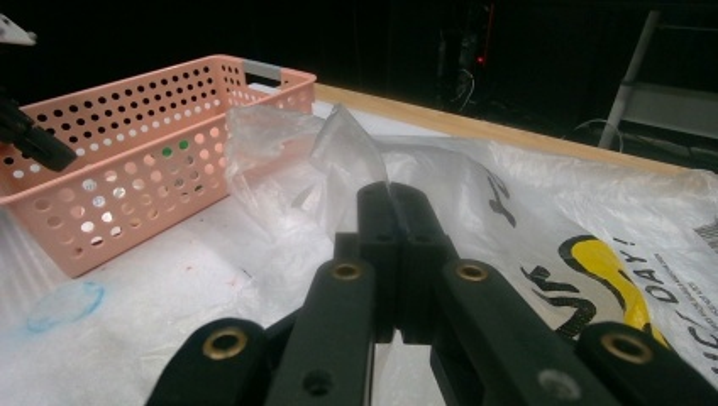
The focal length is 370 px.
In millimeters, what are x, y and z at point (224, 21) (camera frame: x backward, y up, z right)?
(-1087, 545, -395)

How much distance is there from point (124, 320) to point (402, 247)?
0.246 m

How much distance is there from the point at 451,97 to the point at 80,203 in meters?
1.858

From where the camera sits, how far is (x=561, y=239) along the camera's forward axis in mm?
277

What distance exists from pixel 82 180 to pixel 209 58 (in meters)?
0.291

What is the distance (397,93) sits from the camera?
1.570 metres

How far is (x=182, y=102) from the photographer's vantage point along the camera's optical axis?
49.2cm

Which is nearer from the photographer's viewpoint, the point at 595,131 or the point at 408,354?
the point at 408,354

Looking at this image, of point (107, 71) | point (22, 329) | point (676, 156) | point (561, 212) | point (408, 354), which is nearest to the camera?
point (408, 354)

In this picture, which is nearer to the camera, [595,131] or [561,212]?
[561,212]

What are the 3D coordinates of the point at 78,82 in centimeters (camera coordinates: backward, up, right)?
(-84.0, 28.2, -64.2)

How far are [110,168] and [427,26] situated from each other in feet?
4.979

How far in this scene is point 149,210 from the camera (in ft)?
0.997

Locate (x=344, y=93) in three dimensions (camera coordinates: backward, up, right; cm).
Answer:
(-60.9, 18.3, -2.1)

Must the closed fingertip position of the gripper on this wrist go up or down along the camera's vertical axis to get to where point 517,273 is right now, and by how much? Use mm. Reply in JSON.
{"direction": "down", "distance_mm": 39}

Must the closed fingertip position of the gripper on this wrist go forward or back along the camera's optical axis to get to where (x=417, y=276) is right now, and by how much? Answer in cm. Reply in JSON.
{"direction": "back", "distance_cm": 3.3}

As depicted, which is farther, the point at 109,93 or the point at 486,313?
the point at 109,93

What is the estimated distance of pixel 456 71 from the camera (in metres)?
1.855

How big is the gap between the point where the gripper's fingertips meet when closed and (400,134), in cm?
36.3

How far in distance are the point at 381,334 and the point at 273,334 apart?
0.027 m

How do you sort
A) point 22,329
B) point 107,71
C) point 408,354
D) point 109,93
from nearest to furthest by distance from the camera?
1. point 408,354
2. point 22,329
3. point 109,93
4. point 107,71

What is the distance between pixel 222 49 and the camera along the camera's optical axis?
3.646 feet

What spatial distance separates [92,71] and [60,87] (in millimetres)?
79

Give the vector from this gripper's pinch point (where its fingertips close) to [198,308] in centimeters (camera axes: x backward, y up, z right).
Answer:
(-13.8, -6.3, -11.7)

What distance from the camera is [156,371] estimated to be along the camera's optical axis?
0.215 meters

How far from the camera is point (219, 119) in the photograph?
0.315 meters

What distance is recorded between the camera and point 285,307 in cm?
24.7
